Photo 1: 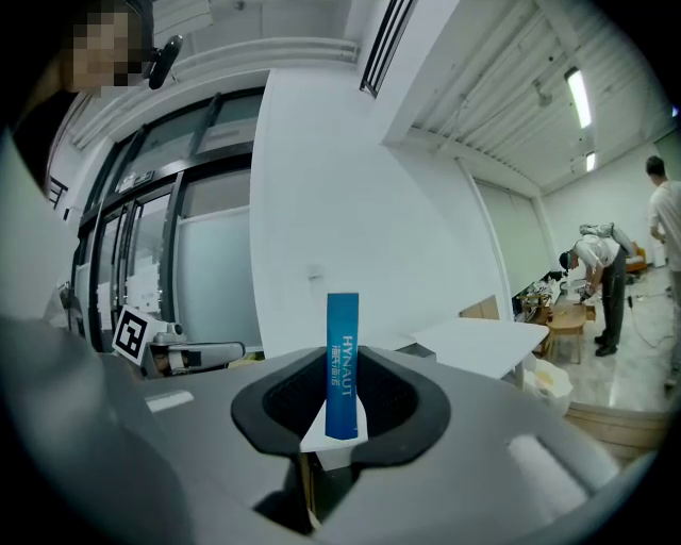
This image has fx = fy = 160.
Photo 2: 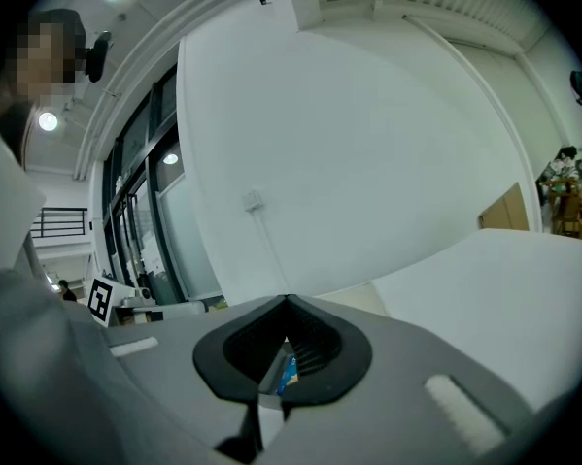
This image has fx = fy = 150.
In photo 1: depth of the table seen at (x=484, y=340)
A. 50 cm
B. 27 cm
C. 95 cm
A.
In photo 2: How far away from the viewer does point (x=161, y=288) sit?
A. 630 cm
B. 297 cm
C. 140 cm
C.
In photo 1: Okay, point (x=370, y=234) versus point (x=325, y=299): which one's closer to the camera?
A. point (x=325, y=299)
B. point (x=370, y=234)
A.
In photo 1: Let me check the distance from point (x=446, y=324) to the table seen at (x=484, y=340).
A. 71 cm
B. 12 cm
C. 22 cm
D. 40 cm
D.
